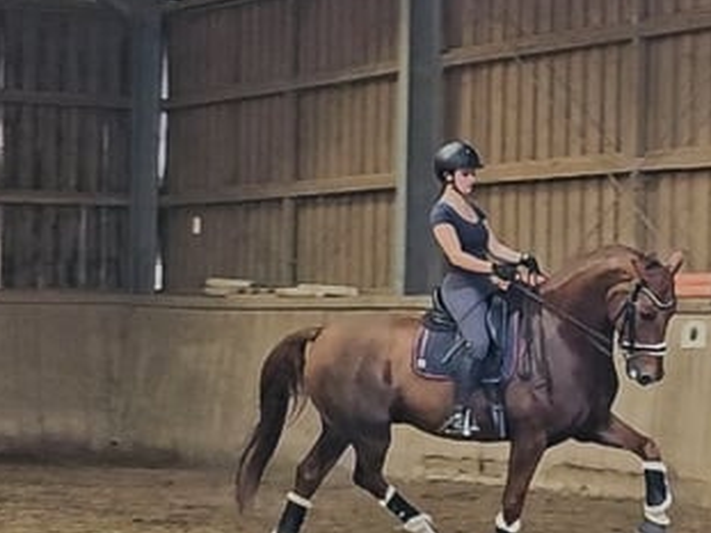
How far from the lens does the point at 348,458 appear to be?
15.5 metres

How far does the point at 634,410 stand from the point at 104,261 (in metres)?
8.68

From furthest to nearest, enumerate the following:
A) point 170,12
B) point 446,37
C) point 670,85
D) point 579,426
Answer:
point 170,12, point 446,37, point 670,85, point 579,426

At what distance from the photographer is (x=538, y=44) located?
48.2 ft

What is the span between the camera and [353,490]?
1318 centimetres

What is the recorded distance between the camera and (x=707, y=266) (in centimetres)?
1293

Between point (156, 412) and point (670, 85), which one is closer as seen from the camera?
point (670, 85)

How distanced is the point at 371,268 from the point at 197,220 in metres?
3.21

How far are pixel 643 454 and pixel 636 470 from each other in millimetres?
4703

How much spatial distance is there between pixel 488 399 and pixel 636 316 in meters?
0.81

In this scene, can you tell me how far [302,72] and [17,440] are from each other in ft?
15.4

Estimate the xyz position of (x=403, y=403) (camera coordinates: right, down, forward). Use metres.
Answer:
(0.23, 0.66, 8.30)

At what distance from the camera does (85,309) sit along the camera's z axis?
721 inches

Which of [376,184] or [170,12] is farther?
[170,12]

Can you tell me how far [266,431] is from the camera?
28.6 ft

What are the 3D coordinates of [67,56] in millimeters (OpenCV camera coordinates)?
(-3141, -2303, 19411)

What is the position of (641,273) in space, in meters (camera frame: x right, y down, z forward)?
(1.33, 0.03, 7.95)

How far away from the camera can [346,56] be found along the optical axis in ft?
55.6

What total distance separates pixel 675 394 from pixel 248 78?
25.2 ft

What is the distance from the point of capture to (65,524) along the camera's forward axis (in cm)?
1101

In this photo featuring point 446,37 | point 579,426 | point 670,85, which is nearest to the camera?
point 579,426

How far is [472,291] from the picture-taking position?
8066mm

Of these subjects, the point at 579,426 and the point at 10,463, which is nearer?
the point at 579,426
